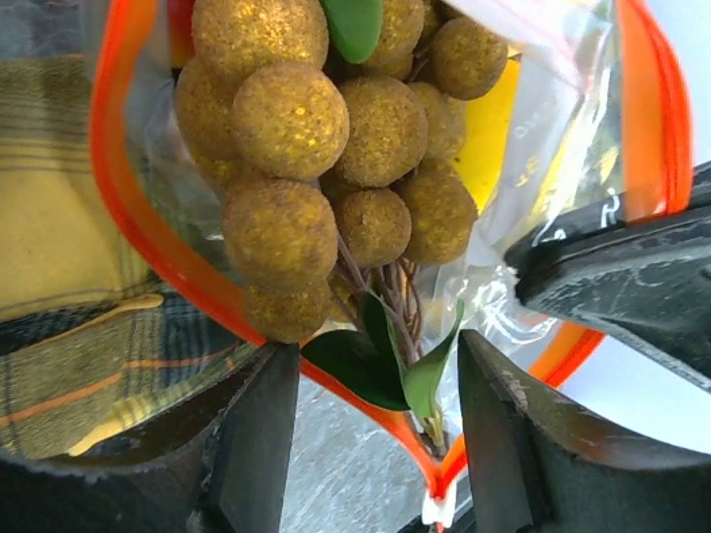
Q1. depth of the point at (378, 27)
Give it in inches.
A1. About 4.6 in.

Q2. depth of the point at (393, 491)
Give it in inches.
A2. About 12.7 in.

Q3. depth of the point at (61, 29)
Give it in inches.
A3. About 6.0 in.

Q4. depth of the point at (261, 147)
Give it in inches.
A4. About 4.0 in.

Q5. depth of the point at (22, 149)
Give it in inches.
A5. About 5.6 in.

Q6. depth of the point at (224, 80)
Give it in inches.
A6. About 4.3 in.

